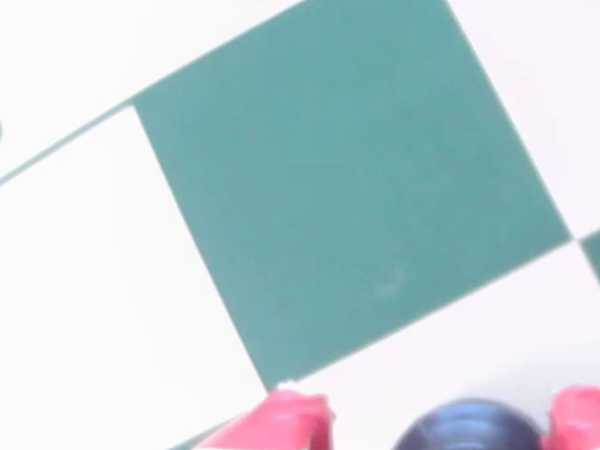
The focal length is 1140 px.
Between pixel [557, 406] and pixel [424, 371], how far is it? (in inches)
0.6 inches
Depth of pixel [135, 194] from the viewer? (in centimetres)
12.9 centimetres
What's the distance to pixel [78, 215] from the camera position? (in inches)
5.1 inches
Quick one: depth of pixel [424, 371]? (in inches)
4.7 inches
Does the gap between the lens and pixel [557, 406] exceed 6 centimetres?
yes
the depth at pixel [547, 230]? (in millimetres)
118 millimetres
